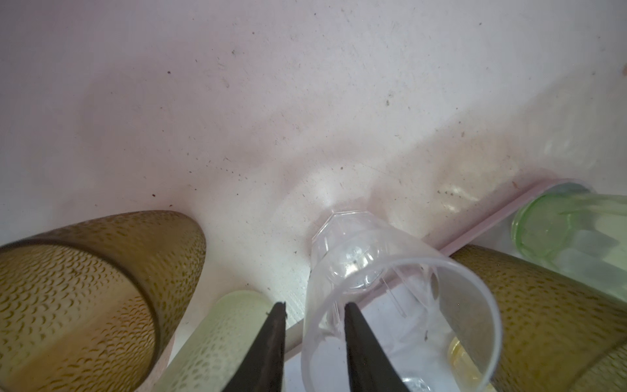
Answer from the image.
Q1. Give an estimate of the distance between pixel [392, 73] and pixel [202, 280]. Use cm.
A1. 19.6 cm

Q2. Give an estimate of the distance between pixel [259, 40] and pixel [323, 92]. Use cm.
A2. 4.9 cm

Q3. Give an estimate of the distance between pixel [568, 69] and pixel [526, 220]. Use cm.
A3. 10.6 cm

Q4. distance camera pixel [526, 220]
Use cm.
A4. 17.2 cm

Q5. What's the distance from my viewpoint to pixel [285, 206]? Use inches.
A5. 6.4 in

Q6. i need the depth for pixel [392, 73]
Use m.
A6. 0.148 m

